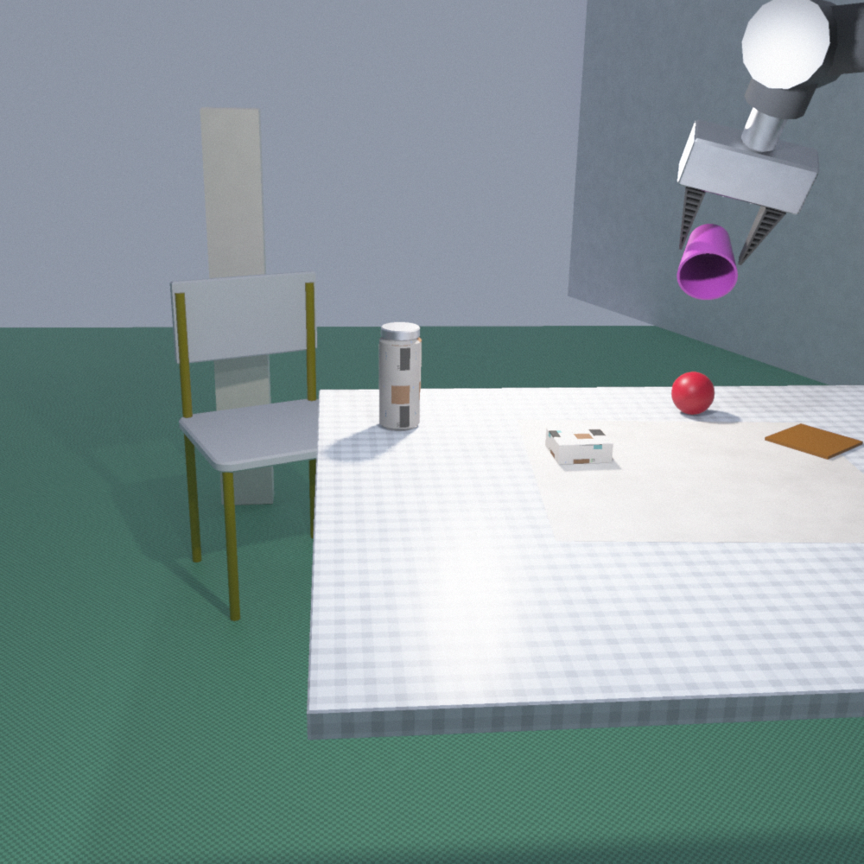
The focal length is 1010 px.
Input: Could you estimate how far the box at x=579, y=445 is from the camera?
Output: roughly 137 centimetres
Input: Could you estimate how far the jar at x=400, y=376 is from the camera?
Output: roughly 146 centimetres
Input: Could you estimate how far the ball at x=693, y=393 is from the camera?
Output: roughly 155 centimetres
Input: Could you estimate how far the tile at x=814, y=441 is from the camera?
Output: roughly 147 centimetres
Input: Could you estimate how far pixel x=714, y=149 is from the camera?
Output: roughly 117 centimetres
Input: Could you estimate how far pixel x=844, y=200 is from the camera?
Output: roughly 470 centimetres
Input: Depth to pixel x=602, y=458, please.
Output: roughly 138 centimetres
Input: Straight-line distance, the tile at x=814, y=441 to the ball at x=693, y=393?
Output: roughly 19 centimetres
